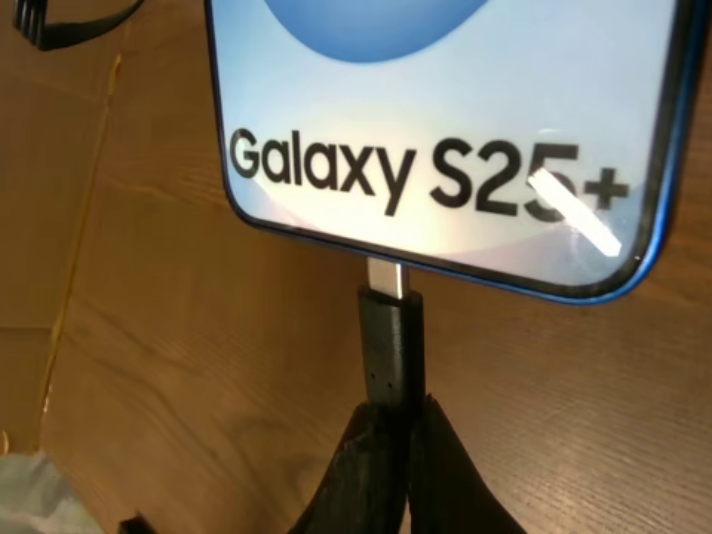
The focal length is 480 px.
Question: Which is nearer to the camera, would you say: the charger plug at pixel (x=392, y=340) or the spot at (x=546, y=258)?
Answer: The spot at (x=546, y=258)

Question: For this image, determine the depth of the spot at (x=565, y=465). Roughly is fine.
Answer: 280mm

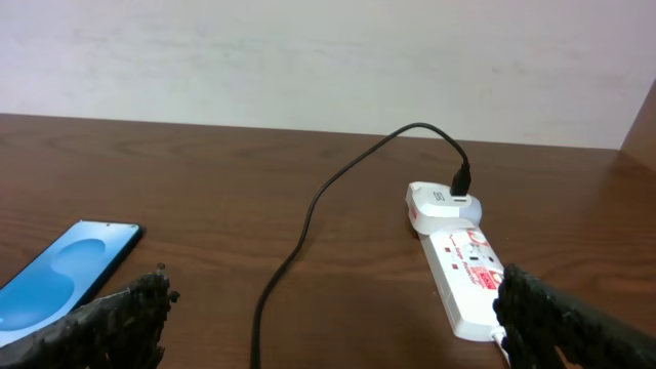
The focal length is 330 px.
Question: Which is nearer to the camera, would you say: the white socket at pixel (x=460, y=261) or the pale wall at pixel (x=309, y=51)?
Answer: The white socket

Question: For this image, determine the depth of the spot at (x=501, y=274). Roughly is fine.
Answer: 290mm

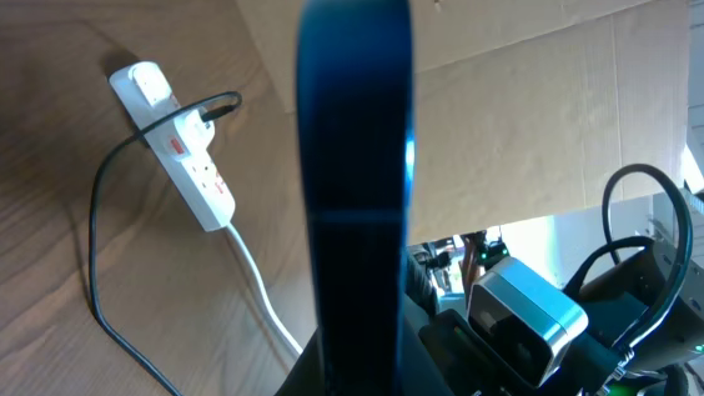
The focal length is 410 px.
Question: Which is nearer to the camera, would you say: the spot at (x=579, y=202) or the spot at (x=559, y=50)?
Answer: The spot at (x=559, y=50)

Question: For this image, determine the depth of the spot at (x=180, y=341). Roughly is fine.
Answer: 428mm

